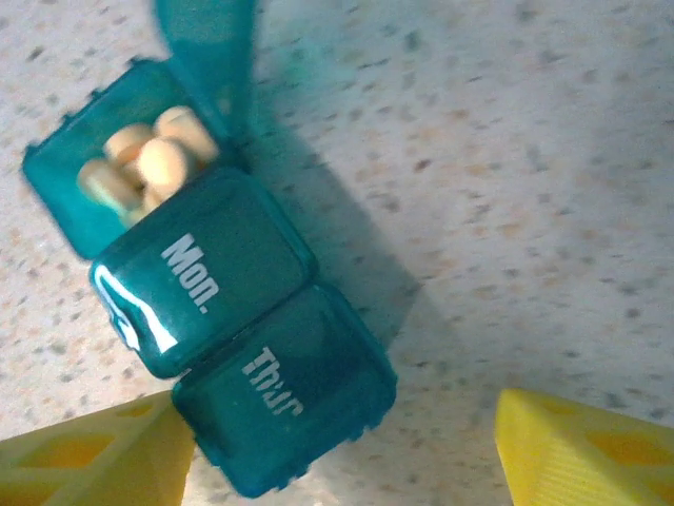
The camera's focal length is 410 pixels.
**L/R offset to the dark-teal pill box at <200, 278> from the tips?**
2.9 cm left

